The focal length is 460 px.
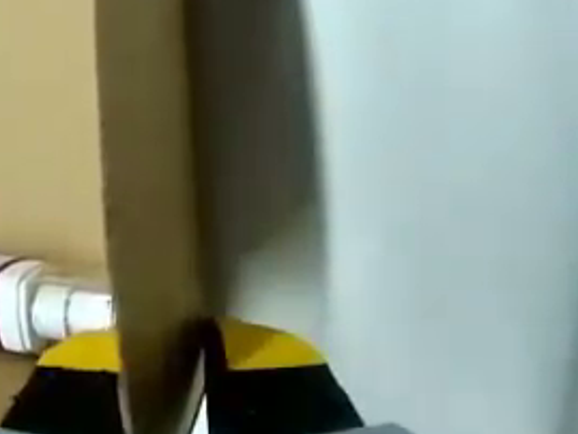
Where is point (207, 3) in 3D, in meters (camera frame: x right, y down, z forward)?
(-0.025, -0.070, 0.136)

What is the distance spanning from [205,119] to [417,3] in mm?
83

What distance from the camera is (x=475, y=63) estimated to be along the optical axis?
0.467ft

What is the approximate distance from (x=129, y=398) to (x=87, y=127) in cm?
10.2

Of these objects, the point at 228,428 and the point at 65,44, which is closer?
the point at 228,428

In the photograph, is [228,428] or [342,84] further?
[342,84]

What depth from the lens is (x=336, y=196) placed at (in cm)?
14.7

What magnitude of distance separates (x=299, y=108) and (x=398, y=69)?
36mm

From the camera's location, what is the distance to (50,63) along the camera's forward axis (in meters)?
0.136

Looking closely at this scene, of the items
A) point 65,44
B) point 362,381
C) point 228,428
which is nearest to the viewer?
point 228,428

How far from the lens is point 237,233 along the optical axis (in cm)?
14.7

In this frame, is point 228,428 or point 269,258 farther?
point 269,258

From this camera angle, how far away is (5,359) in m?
0.128

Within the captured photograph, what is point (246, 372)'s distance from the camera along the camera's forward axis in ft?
0.289

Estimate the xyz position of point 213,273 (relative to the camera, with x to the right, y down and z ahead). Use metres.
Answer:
(-0.024, 0.019, 0.149)

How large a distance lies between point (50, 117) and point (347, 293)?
118mm

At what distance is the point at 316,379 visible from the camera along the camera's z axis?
86 millimetres

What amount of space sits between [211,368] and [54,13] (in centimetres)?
12.9

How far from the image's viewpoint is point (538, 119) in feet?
0.479

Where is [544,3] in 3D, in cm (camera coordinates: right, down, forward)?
(10.3, -7.1, 14.0)

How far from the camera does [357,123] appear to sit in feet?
0.472

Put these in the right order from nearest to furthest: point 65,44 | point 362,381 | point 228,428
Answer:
point 228,428, point 65,44, point 362,381
